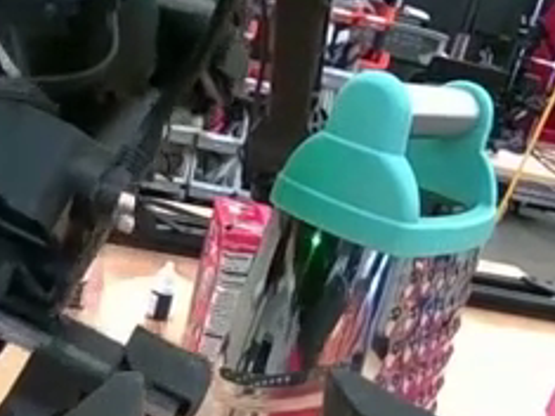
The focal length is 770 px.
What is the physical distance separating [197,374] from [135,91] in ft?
0.37

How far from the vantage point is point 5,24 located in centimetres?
26.8

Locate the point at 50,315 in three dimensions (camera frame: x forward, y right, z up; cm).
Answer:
(27.7, -8.6, -4.0)

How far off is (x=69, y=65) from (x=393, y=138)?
0.459 feet

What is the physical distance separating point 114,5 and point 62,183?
69mm

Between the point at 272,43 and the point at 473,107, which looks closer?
the point at 473,107

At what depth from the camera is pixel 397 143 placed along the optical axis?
338 mm

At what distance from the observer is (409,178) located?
0.34m

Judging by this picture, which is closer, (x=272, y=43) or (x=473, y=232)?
(x=473, y=232)

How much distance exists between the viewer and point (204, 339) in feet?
1.74

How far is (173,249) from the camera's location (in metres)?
0.77

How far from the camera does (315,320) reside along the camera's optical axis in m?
0.36

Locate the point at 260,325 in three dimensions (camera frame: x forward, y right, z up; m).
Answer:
(0.377, -0.009, -0.058)

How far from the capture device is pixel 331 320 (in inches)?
14.08

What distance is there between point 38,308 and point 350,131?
0.15 metres

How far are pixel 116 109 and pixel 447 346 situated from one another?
21.9 centimetres

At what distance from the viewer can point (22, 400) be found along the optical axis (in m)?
0.25

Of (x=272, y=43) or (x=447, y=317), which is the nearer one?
(x=447, y=317)

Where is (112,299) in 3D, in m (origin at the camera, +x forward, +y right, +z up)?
(0.637, -0.142, -0.077)

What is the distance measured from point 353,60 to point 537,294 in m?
1.56

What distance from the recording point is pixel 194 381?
0.855 feet
